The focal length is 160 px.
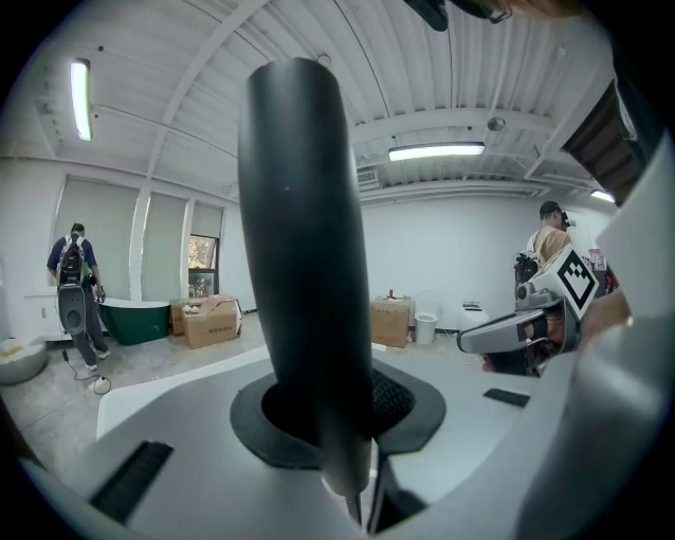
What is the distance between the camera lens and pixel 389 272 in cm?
297.6

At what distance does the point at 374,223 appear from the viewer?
3111 mm

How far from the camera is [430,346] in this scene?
2054mm

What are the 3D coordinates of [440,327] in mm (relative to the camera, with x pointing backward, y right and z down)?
(-2512, 1870, 1040)

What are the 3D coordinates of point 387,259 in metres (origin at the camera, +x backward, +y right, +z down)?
(-2.994, 0.968, -0.194)

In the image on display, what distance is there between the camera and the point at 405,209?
283.8cm

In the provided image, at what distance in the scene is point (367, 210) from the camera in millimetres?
3172

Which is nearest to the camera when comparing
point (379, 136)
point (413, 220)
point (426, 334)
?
point (379, 136)

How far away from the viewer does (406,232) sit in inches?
111.71

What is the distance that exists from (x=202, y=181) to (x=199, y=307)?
7.919 feet

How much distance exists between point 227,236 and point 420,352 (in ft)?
14.288

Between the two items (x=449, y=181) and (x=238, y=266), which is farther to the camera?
(x=238, y=266)

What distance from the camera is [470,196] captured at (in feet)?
7.570

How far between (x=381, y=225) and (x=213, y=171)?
3351 millimetres

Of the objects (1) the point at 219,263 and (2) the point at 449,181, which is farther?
(1) the point at 219,263

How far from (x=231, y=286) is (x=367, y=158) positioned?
3.835 meters

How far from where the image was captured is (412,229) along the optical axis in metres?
2.792

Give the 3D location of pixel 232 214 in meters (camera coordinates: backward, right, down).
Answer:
(-3.250, -2.484, -1.327)

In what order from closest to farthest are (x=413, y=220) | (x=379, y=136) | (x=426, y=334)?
1. (x=379, y=136)
2. (x=426, y=334)
3. (x=413, y=220)

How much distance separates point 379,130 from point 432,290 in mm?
2597

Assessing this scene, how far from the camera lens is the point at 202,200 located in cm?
258.9

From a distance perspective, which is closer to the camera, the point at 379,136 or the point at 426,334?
the point at 379,136

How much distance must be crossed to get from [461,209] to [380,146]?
1836mm
